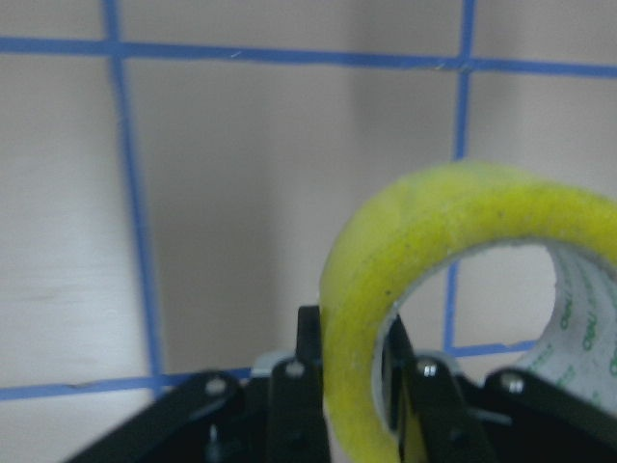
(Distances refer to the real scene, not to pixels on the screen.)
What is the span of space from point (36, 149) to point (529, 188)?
281mm

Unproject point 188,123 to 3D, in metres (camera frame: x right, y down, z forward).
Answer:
(-0.080, -0.072, 0.293)

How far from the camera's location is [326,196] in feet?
1.05

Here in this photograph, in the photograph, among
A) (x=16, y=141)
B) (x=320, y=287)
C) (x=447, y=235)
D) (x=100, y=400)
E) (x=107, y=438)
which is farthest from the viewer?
(x=100, y=400)

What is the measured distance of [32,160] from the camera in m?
0.28

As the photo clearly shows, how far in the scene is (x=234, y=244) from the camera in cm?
31.2

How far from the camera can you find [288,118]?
1.000ft

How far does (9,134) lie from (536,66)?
365mm

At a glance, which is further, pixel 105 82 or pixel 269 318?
pixel 269 318

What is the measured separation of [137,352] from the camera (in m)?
0.31

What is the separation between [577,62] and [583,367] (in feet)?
0.88

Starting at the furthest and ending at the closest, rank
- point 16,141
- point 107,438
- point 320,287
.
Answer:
point 16,141, point 320,287, point 107,438

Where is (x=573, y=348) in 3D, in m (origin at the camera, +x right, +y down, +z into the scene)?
(0.105, 0.046, 0.178)

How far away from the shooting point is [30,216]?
0.927ft

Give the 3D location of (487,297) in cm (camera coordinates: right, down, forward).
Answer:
(14.1, 5.2, 35.9)

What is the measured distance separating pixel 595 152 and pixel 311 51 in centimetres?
24.2

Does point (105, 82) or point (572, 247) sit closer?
point (572, 247)

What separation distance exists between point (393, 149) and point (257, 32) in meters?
0.12

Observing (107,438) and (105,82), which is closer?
(107,438)

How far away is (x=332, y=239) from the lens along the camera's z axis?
32.5cm

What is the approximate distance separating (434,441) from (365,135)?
0.847 feet

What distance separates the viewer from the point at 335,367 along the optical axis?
12.9 centimetres

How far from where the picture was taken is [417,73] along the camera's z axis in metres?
0.32
